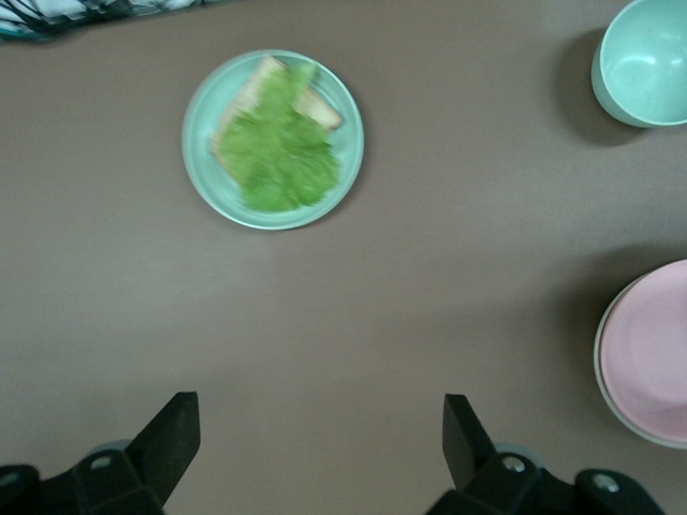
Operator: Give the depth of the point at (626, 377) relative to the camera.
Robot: The point at (626, 377) is at a depth of 45 centimeters.
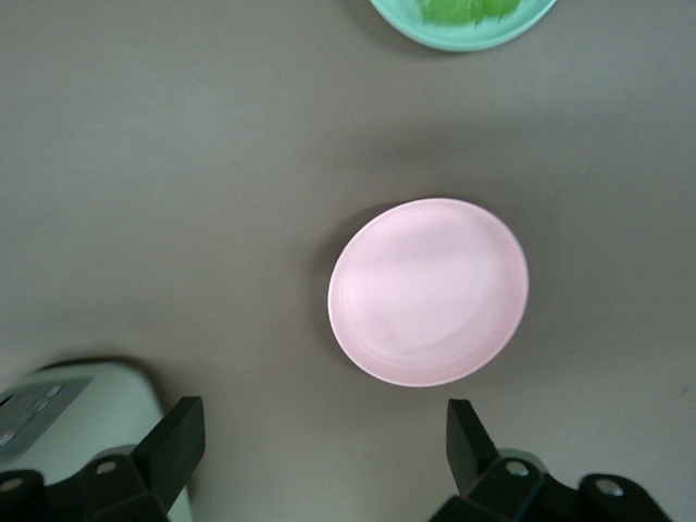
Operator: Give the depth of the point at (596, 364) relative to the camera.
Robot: The point at (596, 364) is at a depth of 49 centimeters.
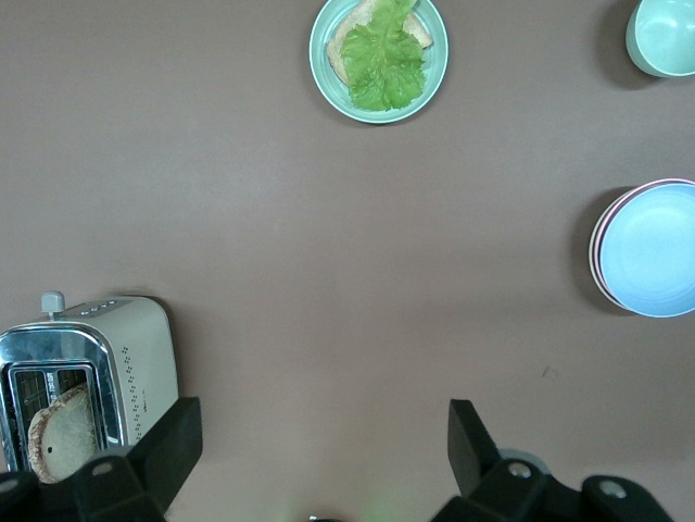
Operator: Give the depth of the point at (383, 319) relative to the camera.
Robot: The point at (383, 319) is at a depth of 68 centimeters.
